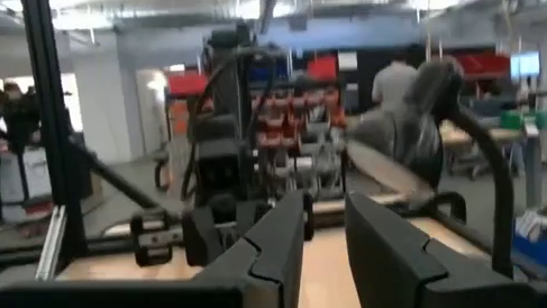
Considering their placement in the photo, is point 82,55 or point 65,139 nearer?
point 65,139

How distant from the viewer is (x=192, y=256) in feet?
1.139

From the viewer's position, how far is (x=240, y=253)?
0.227 feet

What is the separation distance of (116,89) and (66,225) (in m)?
4.377

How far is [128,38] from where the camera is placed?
458.8 centimetres

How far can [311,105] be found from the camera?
2.200 m

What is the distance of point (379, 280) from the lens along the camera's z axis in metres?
0.075

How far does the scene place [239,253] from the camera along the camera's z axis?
69 mm

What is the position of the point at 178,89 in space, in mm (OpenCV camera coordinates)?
(-700, -476, 2682)

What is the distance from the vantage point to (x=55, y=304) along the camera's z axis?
0.117ft

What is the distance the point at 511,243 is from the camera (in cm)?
44.9

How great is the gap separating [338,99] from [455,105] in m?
1.821

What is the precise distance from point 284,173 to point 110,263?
1.586 meters

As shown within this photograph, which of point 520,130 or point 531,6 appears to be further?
point 531,6

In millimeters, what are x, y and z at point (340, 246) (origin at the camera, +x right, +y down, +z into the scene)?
(127, 173, 680)

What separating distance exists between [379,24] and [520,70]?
1693 millimetres

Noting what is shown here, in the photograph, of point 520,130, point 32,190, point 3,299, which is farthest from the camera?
point 32,190

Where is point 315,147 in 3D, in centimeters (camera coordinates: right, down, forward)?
(25.5, -3.9, 221.8)

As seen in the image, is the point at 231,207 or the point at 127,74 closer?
the point at 231,207

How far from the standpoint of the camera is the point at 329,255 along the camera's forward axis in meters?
0.647

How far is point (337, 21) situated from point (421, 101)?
4.432 metres

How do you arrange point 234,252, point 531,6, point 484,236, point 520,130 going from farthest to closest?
point 531,6, point 520,130, point 484,236, point 234,252

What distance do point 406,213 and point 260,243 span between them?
76.1cm
